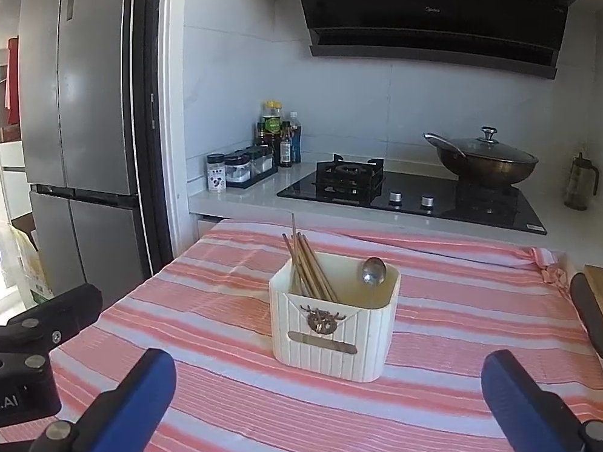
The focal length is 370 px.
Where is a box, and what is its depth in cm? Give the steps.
Pixel: (334, 339)
Endpoints: (270, 304), (392, 326)
Size in the image = sqrt((392 - 270)**2 + (326 - 304)**2) = 124 px
Actual size ~ 15.8 cm
Distance from the camera = focal length * actual size / size in the image = 370 * 15.8 / 124 = 47.1 cm
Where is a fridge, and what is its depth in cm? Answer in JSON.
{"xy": [76, 5], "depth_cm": 85.9}
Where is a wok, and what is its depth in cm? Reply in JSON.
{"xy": [483, 161], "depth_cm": 90.1}
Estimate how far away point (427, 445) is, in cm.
37.8
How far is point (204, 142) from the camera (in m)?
1.056
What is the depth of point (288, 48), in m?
1.328
